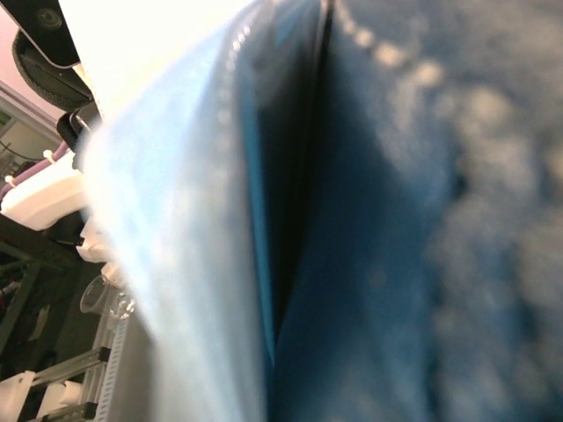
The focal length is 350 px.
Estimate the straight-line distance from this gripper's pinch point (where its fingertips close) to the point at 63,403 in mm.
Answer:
919

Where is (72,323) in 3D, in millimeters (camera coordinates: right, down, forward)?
(-1606, 899, 2664)

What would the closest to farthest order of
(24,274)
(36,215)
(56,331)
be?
1. (36,215)
2. (56,331)
3. (24,274)

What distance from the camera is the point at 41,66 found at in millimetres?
237

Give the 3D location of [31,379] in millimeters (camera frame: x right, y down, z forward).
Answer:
(-629, 434, 869)

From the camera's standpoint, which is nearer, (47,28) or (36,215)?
(47,28)

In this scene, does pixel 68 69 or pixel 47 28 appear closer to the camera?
pixel 47 28

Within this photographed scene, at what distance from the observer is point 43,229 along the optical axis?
1.415ft

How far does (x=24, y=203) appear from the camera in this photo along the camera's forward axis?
0.381 metres

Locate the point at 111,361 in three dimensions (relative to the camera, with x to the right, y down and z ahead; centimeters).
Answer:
(-37.4, 34.2, 76.4)

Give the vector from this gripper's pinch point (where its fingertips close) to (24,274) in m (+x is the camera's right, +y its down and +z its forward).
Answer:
(-2.343, 0.576, 3.049)

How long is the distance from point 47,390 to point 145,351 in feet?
1.098

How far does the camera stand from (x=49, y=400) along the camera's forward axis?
80.3 cm

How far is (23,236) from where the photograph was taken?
42.8 centimetres

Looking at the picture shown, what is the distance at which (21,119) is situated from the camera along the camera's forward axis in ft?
2.073

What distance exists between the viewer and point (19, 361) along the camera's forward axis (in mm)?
2696

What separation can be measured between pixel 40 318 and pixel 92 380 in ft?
9.234

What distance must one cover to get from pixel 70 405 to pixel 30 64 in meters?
0.796

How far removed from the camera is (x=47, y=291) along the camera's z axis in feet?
10.367

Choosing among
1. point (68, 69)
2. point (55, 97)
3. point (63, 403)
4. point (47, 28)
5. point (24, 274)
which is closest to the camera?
point (47, 28)

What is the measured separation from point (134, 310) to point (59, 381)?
0.249 meters

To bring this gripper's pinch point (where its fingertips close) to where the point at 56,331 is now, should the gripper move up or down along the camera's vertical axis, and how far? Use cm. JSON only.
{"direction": "down", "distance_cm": 94.9}

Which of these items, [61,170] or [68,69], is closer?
[68,69]

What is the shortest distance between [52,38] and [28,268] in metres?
3.745

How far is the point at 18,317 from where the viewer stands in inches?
114.98

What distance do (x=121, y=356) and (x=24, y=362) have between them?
106.19 inches
